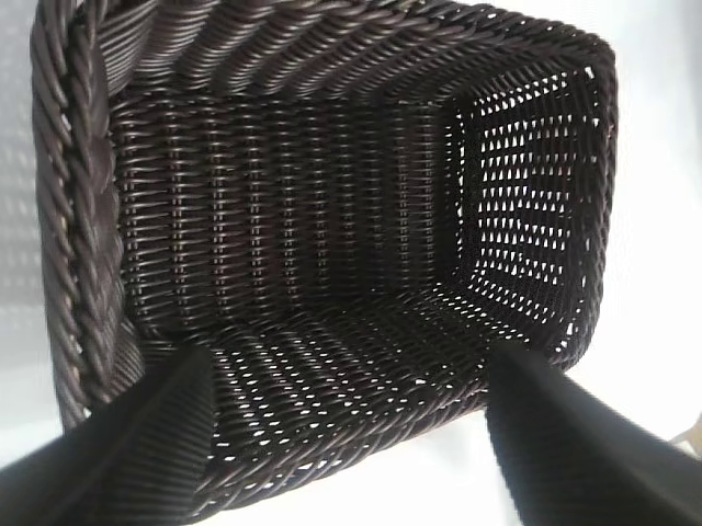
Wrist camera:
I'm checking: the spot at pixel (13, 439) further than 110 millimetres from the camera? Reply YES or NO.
YES
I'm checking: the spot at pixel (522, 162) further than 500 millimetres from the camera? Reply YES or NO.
NO
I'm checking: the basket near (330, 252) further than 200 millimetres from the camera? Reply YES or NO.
YES
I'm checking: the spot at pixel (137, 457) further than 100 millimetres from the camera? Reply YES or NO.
NO
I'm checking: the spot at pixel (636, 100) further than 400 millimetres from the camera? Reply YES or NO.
YES
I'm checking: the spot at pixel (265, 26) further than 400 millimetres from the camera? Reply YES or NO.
NO
